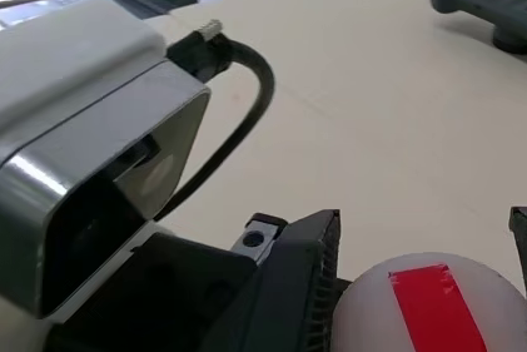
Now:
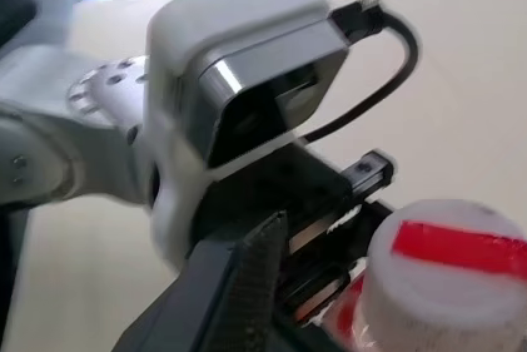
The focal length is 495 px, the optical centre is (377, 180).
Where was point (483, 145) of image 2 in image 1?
[350, 151]
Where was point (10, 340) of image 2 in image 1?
out of view
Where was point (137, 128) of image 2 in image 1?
out of view
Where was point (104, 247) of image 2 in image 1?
out of view
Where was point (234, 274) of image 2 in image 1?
on the gripper
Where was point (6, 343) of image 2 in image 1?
out of view
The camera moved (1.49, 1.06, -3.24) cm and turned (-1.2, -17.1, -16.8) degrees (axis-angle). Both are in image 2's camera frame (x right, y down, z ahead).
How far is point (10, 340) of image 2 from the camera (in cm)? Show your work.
In image 1: out of view, so can't triangulate
Estimated depth: about 28.0 cm
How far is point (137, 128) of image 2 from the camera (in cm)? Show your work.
In image 1: out of view, so can't triangulate
Estimated depth: about 19.4 cm
